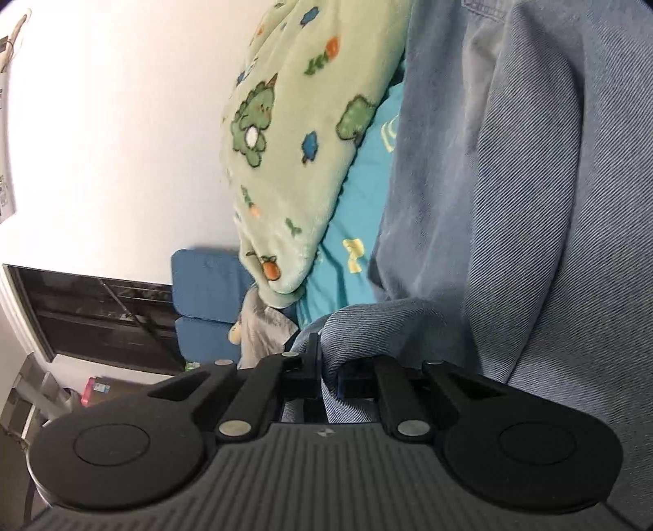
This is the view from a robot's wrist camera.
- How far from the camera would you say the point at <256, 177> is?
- 574 mm
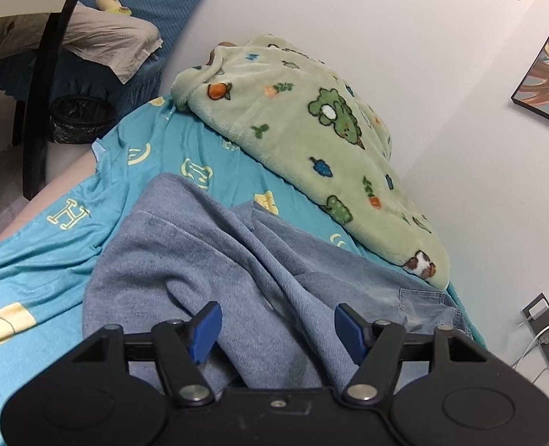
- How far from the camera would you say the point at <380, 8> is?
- 873 mm
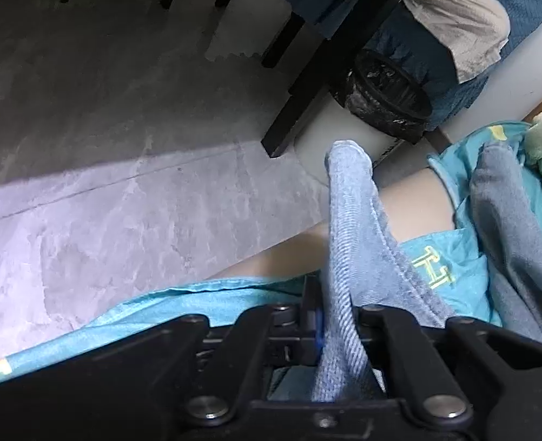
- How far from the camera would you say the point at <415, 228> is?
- 353 mm
